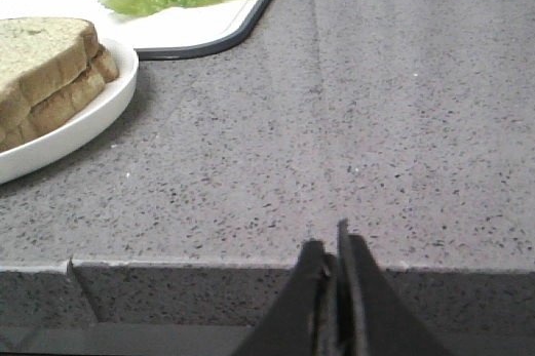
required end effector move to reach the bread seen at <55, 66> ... 6 inches to the left; 0 inches up; 7 inches forward
